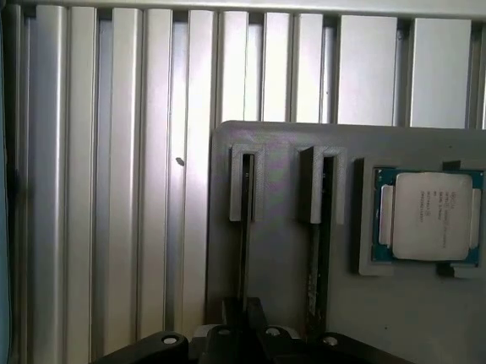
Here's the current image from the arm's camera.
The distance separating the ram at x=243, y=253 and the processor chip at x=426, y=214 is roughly 8.9 cm.
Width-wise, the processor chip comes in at 5.1 cm.
